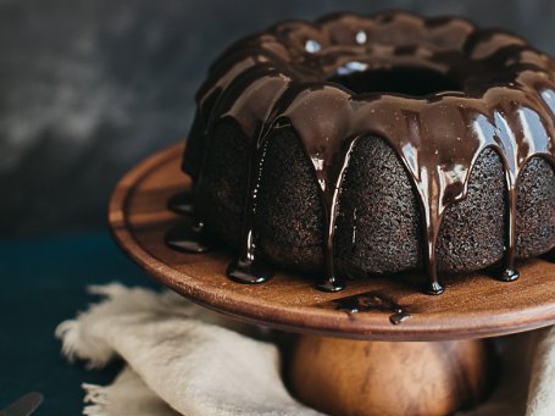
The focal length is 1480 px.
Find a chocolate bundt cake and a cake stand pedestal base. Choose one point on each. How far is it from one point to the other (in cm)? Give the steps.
Chocolate bundt cake: pixel (388, 151), depth ≈ 84.2 cm
Cake stand pedestal base: pixel (388, 377), depth ≈ 89.3 cm
Difference across the image ≈ 13.8 cm
Depth difference = 89.3 - 84.2 = 5.1 cm
Distance = √(difference across the image² + depth difference²) = √(13.8² + 5.1²) = 14.7 cm
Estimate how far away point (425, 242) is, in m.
0.842
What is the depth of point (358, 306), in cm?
81.5
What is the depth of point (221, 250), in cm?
89.5
